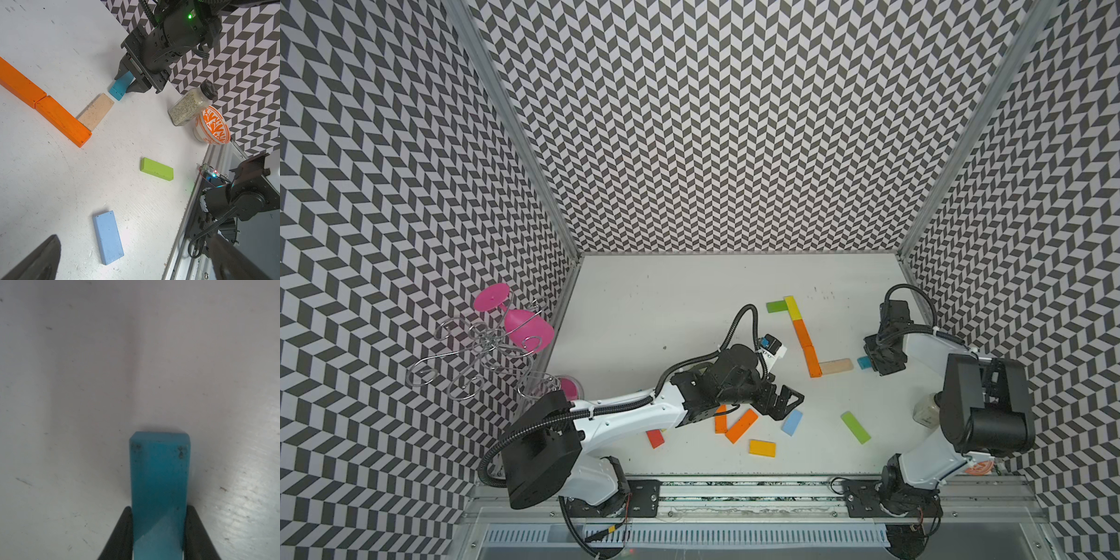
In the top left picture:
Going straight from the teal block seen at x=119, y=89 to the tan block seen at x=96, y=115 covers 90mm.
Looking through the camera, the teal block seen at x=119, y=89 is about 340mm away.
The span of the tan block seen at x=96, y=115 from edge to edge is 31mm.
